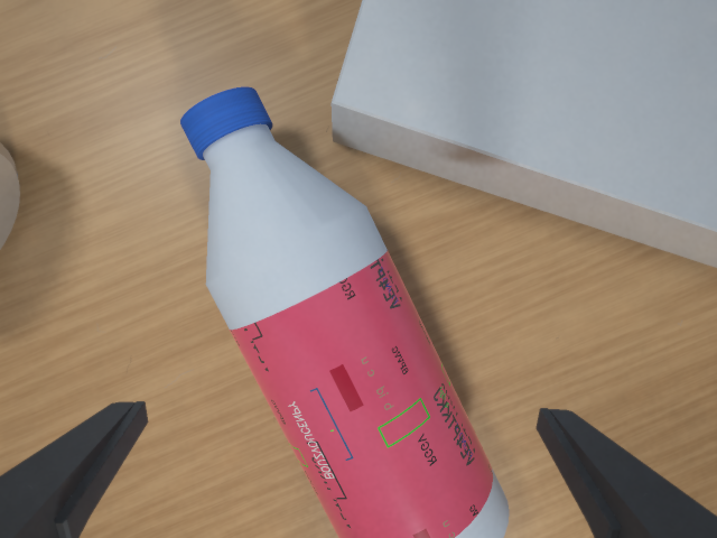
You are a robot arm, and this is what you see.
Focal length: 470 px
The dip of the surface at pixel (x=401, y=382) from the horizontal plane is 30 deg.
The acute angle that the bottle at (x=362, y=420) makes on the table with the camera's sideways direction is 64 deg.
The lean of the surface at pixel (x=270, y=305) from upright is 73 deg.
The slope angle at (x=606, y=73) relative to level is 0 deg.
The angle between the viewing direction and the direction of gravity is 5 deg.
